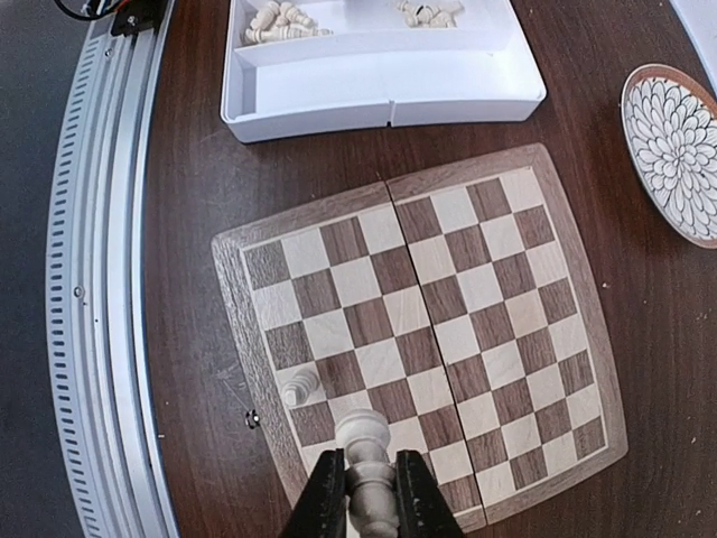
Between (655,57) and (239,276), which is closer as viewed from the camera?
(239,276)

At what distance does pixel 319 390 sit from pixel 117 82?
380 millimetres

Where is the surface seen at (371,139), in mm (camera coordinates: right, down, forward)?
(6, -108, 313)

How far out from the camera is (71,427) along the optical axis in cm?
27.6

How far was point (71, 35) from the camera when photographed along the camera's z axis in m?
0.333

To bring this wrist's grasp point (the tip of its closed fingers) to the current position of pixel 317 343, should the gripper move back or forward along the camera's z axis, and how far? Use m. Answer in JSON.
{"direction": "forward", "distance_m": 0.175}

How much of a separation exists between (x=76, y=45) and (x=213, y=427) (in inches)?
18.99

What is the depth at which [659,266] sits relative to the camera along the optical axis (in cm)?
30.0

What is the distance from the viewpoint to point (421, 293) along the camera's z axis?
0.892 ft

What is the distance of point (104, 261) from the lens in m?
0.299

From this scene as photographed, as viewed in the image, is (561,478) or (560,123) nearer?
(561,478)

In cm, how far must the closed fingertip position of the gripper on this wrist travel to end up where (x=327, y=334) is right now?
17.8

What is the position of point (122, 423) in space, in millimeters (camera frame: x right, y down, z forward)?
(-222, 144, 280)

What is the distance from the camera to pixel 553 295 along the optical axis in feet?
0.892

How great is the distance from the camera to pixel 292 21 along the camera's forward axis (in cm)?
32.2

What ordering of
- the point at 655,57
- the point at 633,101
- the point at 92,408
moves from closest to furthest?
1. the point at 92,408
2. the point at 633,101
3. the point at 655,57

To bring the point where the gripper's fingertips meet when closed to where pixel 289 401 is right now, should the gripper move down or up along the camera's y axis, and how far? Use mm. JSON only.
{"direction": "down", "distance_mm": 44}

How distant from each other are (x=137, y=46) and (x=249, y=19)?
143mm

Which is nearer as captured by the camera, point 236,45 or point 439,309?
point 439,309

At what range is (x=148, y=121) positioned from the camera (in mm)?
317

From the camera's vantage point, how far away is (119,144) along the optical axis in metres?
0.313

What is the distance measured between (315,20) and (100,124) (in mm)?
249

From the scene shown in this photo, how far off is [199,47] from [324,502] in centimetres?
41.4

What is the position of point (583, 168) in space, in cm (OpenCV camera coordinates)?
(20.7, -9.2, 31.1)

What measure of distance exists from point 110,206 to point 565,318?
16.30 inches

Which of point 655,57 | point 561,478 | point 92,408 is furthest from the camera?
point 655,57

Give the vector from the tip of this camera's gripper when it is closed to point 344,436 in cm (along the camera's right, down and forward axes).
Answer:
(-0.7, -0.5, 1.1)
